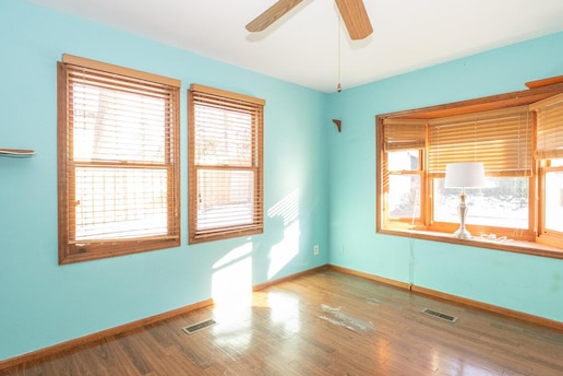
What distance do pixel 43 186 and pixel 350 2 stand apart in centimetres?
250

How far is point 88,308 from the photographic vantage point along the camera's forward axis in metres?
2.59

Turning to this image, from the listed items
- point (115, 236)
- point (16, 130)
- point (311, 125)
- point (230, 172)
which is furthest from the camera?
point (311, 125)

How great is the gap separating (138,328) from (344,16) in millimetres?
2991

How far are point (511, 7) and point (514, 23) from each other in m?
0.32

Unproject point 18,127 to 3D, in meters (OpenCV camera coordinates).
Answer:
(-1.92, -0.44, 2.29)

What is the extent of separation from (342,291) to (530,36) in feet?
10.4

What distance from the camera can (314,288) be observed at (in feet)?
12.5

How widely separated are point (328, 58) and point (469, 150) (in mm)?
1919

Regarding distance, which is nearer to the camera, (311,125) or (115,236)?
(115,236)

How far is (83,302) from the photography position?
257 centimetres

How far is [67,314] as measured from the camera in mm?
2492

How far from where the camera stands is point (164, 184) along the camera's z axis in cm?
300

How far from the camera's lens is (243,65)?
348 centimetres

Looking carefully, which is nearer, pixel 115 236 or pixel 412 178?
pixel 115 236

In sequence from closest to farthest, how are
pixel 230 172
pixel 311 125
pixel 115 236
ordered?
pixel 115 236, pixel 230 172, pixel 311 125

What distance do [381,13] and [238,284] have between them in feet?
9.96

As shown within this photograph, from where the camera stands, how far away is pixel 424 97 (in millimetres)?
3530

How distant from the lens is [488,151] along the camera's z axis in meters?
3.33

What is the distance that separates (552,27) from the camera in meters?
2.56

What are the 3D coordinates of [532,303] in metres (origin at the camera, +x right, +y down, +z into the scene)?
(2.36, 1.08, 2.83)

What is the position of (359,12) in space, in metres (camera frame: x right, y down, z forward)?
(0.44, -0.98, 1.71)
